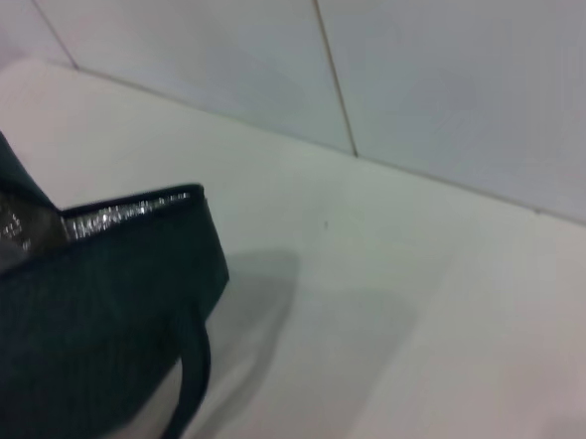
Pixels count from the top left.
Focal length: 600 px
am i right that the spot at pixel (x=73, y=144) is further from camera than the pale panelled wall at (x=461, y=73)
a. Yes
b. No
a.
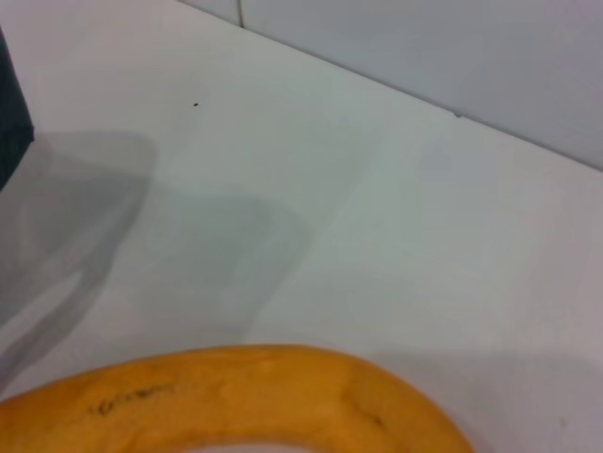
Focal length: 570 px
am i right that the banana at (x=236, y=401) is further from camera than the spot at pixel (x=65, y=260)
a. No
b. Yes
a.
